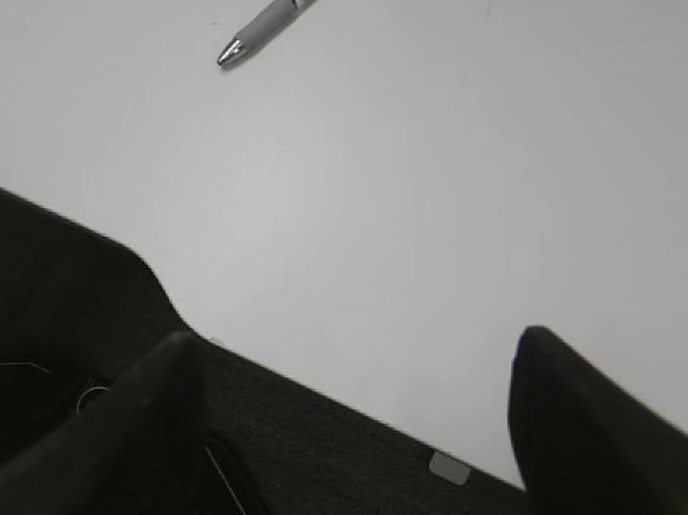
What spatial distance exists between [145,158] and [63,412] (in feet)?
2.116

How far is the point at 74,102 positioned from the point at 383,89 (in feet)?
0.520

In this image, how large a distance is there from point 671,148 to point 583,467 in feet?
0.976

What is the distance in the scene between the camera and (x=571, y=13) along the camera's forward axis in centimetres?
35.6

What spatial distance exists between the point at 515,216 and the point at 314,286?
0.109 m

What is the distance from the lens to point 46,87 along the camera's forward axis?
0.334 metres

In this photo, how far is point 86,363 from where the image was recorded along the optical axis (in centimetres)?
98.0

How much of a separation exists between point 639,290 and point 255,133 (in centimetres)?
21.0

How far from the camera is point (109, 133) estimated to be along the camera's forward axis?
32.8 centimetres

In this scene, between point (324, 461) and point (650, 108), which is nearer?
point (650, 108)

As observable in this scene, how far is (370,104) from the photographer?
0.337m

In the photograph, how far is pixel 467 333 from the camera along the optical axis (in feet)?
1.006

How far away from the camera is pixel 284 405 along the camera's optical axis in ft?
3.227

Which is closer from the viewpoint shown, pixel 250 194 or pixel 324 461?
pixel 250 194

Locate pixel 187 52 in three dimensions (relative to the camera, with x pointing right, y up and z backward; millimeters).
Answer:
(-83, 109, -342)

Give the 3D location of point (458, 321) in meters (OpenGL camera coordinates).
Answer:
(0.056, -0.031, -0.308)

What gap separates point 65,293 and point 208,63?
0.770m

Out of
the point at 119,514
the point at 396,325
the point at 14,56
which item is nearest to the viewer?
the point at 119,514

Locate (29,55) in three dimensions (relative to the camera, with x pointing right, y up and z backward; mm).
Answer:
(-163, 105, -338)

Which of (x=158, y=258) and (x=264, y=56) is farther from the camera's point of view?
(x=264, y=56)

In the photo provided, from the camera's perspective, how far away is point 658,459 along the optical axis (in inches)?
3.00

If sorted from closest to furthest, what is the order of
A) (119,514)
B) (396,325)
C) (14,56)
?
(119,514) → (396,325) → (14,56)

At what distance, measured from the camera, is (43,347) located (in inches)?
38.80
